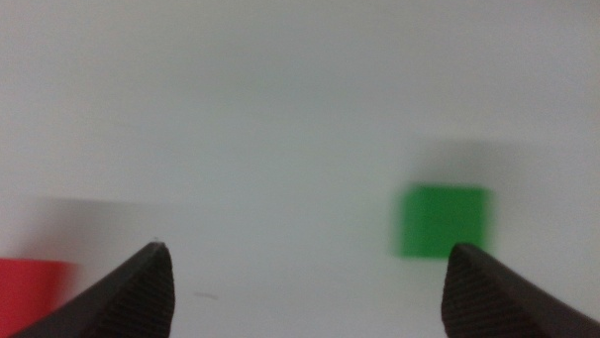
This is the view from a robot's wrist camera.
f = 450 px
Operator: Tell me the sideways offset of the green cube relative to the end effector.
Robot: 3.9 inches to the right
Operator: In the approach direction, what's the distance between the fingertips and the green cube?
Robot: 6.5 inches
